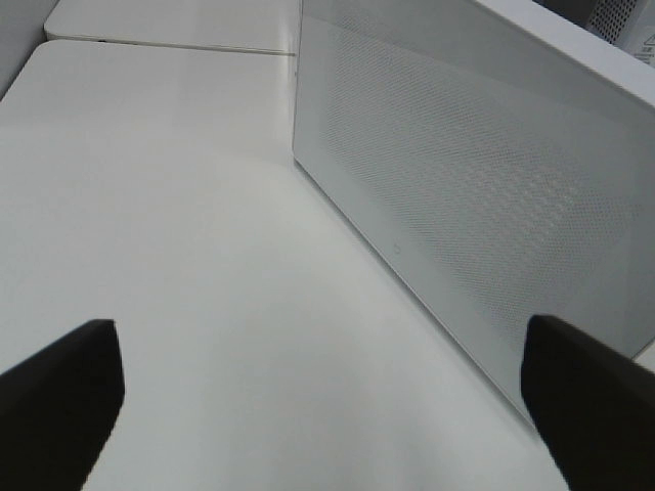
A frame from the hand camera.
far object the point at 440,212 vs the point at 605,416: point at 440,212
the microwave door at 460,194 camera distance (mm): 331
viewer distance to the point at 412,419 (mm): 352
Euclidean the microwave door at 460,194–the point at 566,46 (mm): 113
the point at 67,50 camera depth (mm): 626
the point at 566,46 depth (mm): 243
